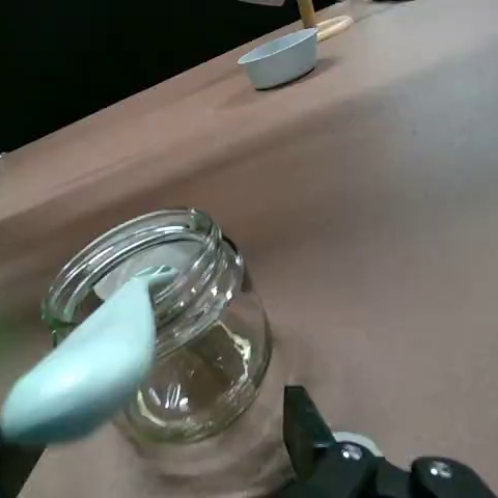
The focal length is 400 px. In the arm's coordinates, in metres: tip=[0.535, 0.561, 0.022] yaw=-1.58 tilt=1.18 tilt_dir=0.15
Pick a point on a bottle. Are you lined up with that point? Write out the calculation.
Bottle: pixel (160, 327)
Where the gripper would land if lowered straight down: (175, 401)
Offset right in the image ≈ 0.012 m (measured in the arm's xy plane; from this camera angle, the point appears left of the landing spot)
Offset up in the image ≈ -0.006 m (measured in the arm's xy plane; from this camera angle, the point appears above the landing spot)
Image right, in the arm's axes = (cos(yaw), sin(yaw)) = (cos(-1.58), sin(-1.58)) = (-0.009, -1.000)
Image up, in the arm's axes = (-sin(yaw), cos(yaw)) = (1.000, -0.009)
Move = offset right × image right + offset up × image up = 0.012 × (-0.009, -1.000) + (-0.006) × (1.000, -0.009) = (-0.006, -0.012) m
Target = tip + move = (0.535, 0.561) + (-0.006, -0.012) = (0.529, 0.549) m
Distance to move = √((-0.006)² + (-0.012)²) = 0.013 m
Lined up (within 0.02 m)? 0.013 < 0.02, so yes
